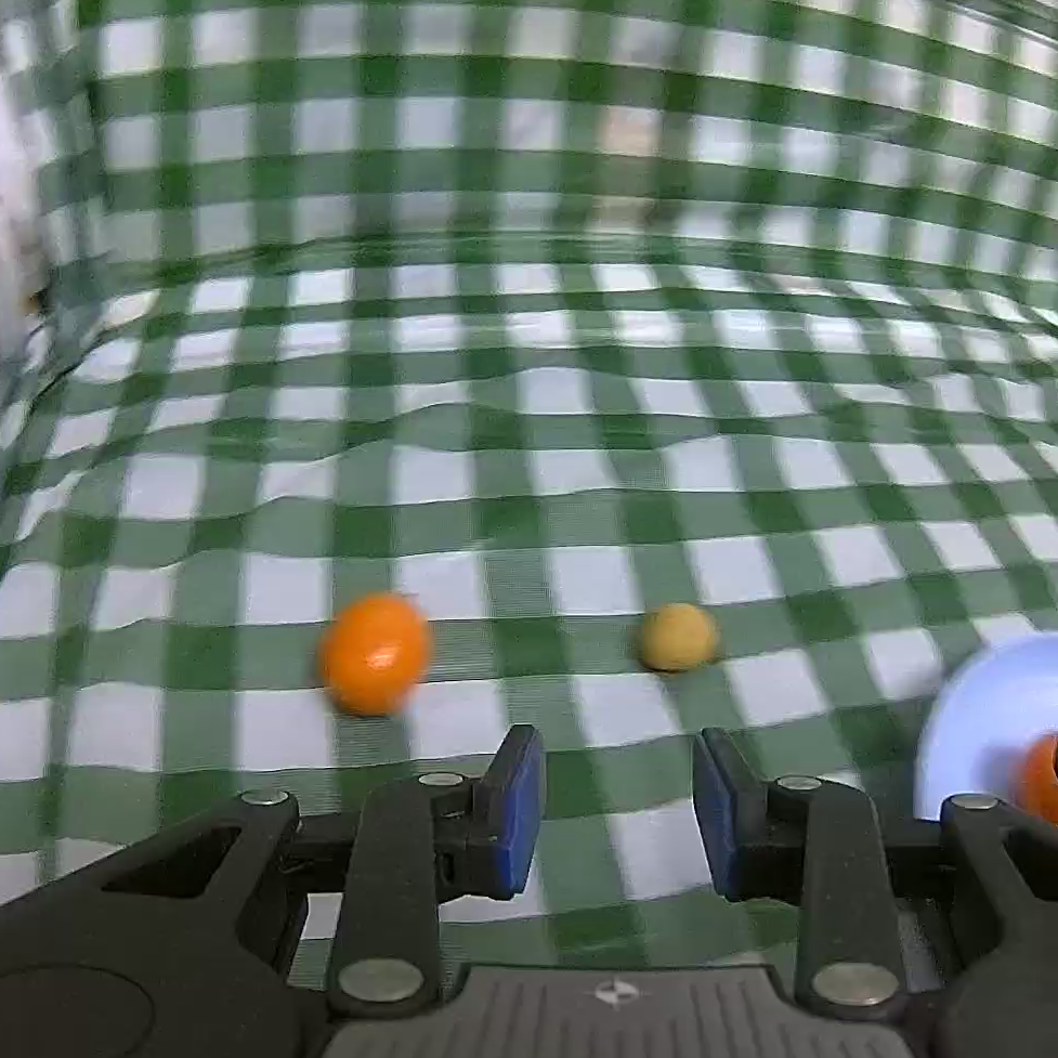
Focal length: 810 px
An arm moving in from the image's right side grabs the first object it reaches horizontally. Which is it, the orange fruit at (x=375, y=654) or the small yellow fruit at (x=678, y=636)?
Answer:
the small yellow fruit
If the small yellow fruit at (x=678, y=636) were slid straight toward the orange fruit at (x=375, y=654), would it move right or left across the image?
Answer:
left
